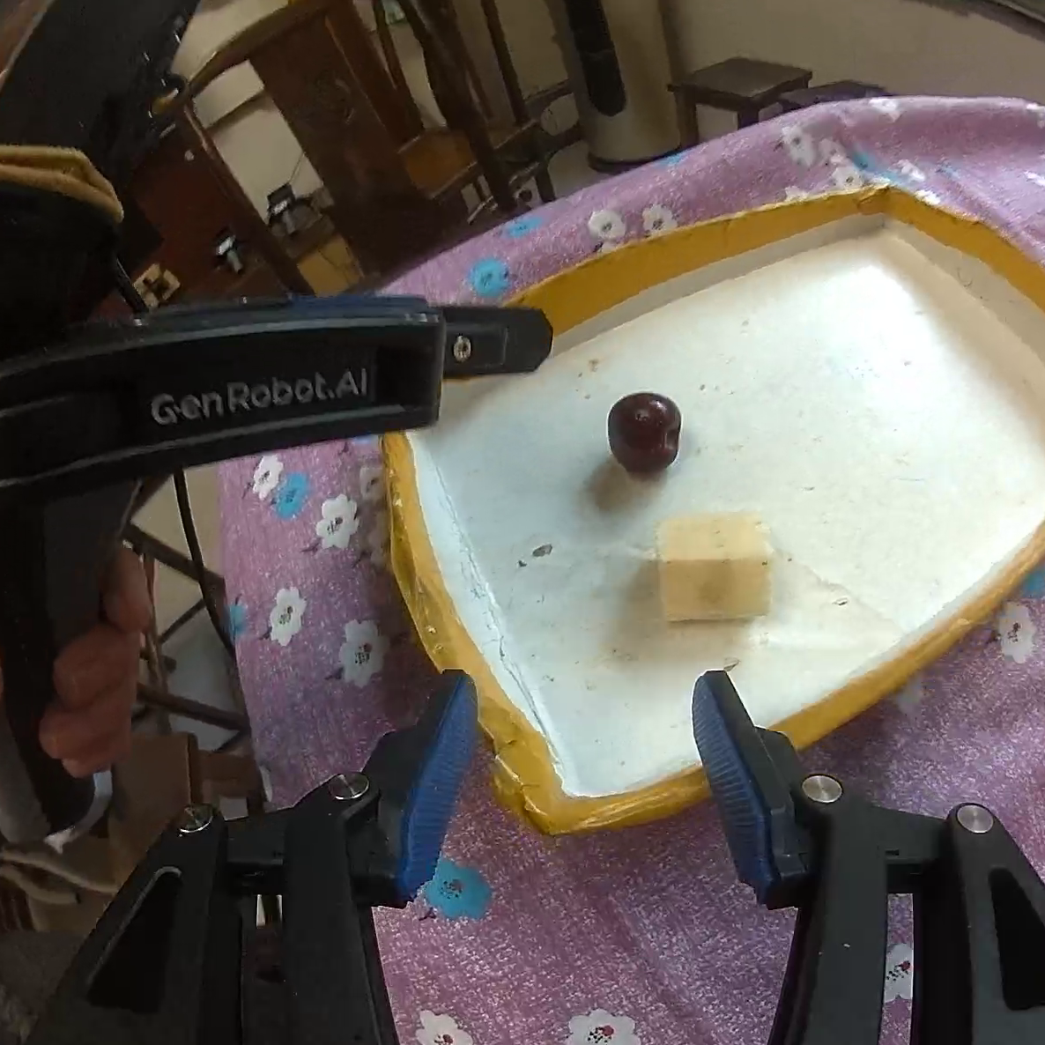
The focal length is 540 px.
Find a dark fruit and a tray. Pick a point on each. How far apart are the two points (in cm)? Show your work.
Dark fruit: pixel (643, 423), depth ≈ 18.4 cm
Tray: pixel (883, 383), depth ≈ 19.5 cm
Difference in the image plane ≈ 10.9 cm
Depth difference = 19.5 - 18.4 = 1.1 cm
Total distance = √(difference in the image plane² + depth difference²) = √(10.9² + 1.1²) = 11.0 cm
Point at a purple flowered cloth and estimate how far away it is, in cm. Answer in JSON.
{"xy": [609, 964], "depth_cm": 13.2}
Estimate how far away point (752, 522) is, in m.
0.150
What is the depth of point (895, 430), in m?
0.185
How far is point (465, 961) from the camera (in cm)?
13.9
